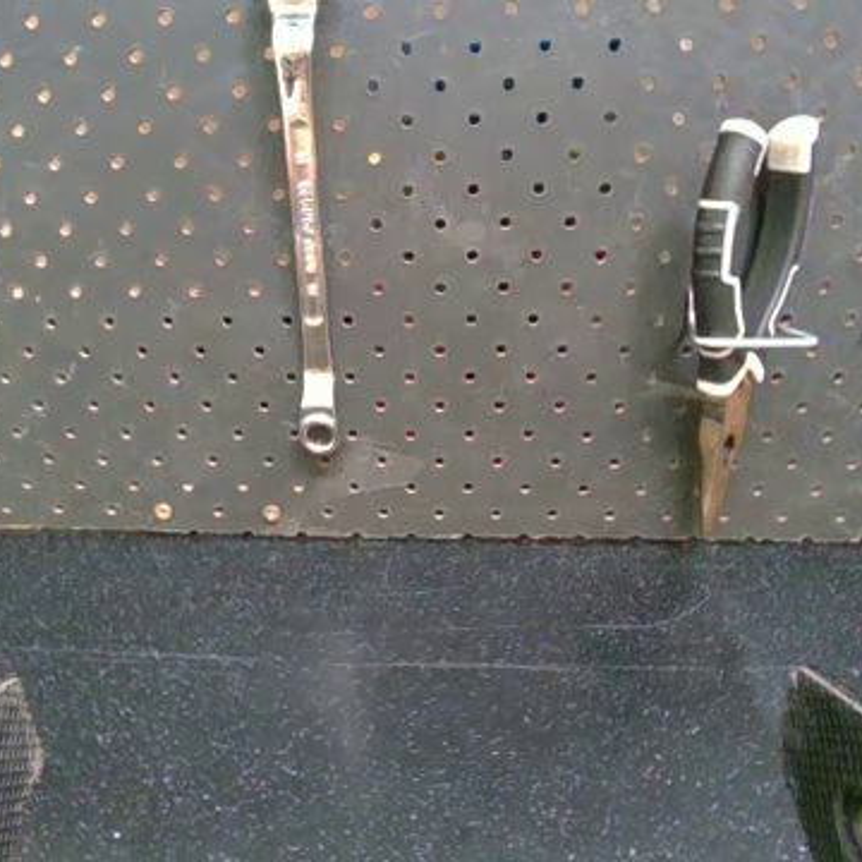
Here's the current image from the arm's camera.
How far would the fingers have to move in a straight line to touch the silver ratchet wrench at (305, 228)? It's 9.4 in.
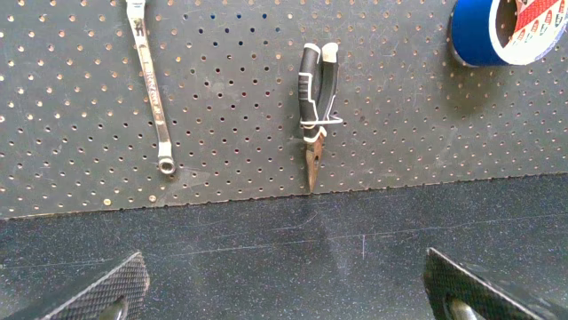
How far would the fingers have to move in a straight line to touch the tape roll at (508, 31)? It's 15.5 in.
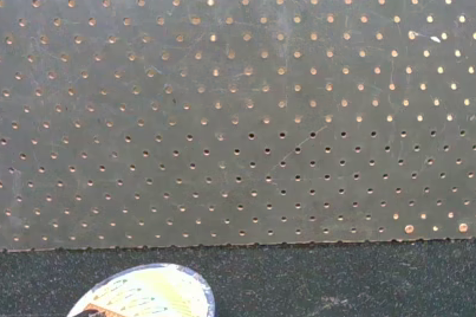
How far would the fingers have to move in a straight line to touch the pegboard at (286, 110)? It's 9.4 in.
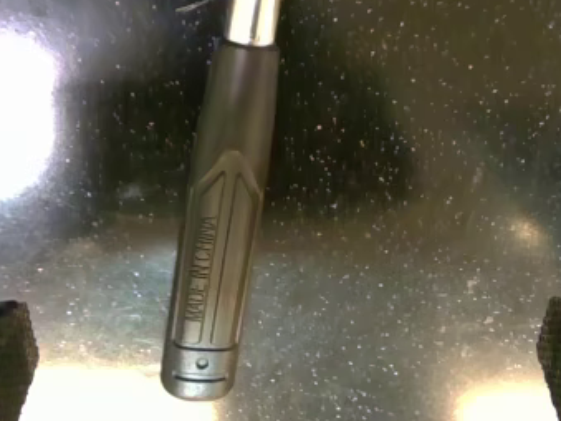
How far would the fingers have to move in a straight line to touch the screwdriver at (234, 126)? It's 1.4 in.
